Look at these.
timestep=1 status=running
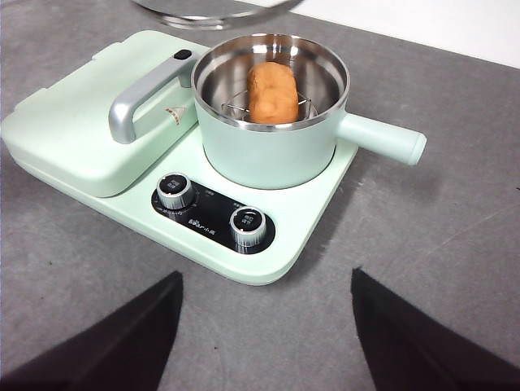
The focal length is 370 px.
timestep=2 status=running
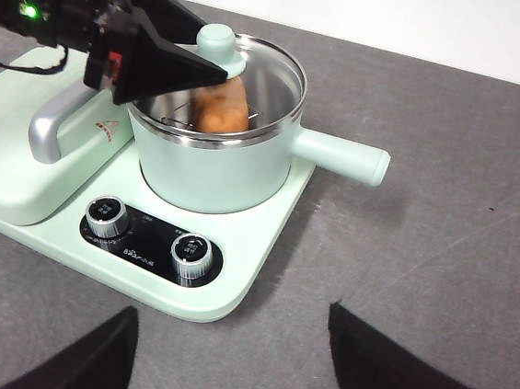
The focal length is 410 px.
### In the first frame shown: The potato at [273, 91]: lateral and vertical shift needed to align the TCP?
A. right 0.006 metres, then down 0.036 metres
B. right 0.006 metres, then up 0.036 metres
B

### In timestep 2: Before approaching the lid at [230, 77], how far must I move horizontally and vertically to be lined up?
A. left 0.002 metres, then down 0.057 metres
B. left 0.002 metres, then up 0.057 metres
B

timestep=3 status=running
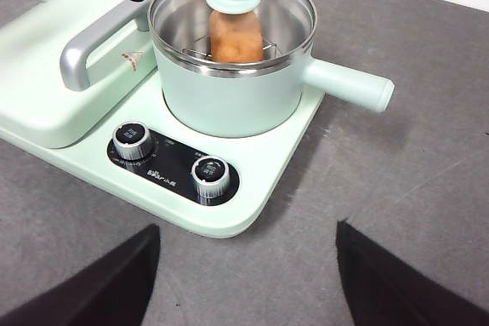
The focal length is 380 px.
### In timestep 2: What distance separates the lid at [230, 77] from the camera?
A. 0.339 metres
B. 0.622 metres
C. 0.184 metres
A

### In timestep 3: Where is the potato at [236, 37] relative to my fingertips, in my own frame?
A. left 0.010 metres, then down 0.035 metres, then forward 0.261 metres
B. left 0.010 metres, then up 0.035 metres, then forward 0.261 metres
B

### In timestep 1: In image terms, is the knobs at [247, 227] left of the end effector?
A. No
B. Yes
B

